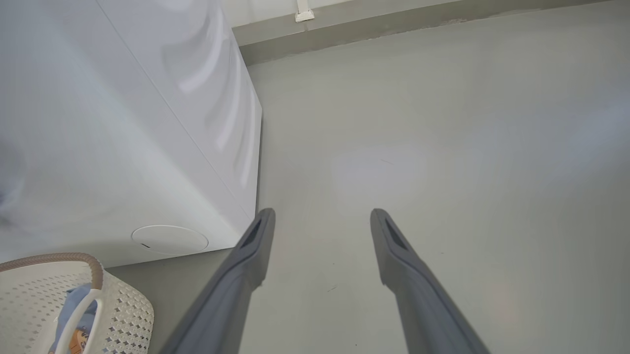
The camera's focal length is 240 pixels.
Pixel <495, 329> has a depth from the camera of 288 mm.
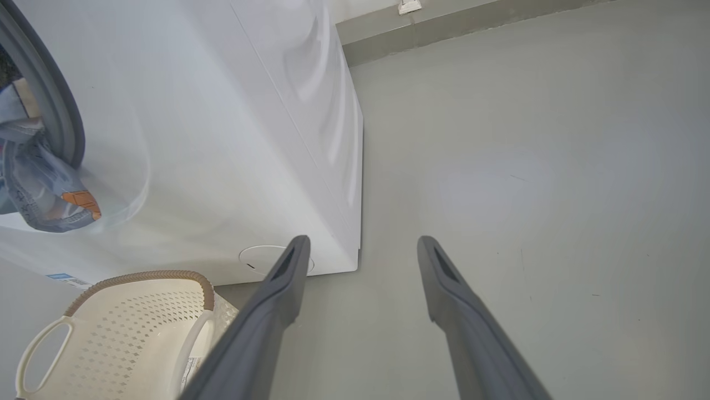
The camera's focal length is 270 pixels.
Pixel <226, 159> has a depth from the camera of 236 mm.
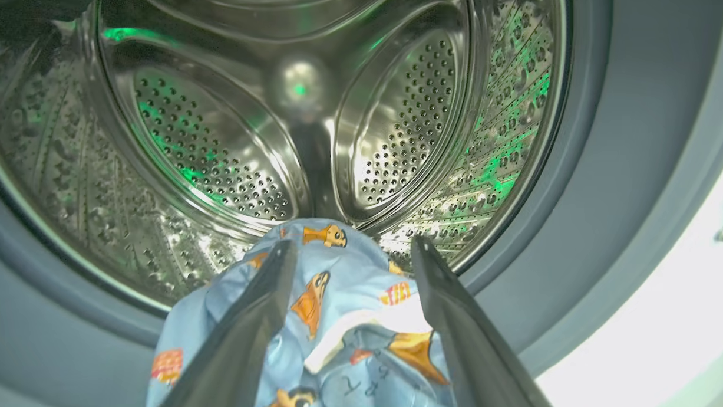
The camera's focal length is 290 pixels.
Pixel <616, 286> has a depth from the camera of 125 mm.
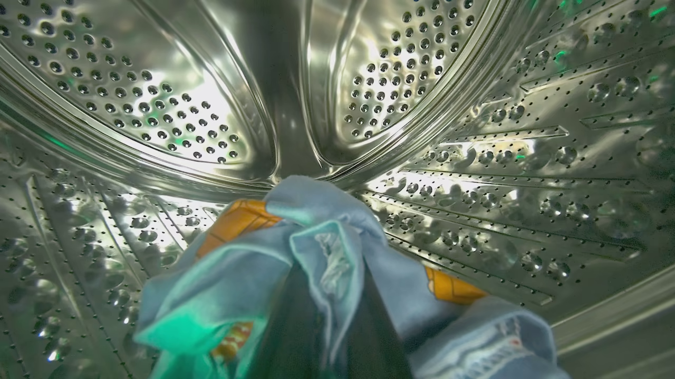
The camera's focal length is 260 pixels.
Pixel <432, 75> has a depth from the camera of 293 mm.
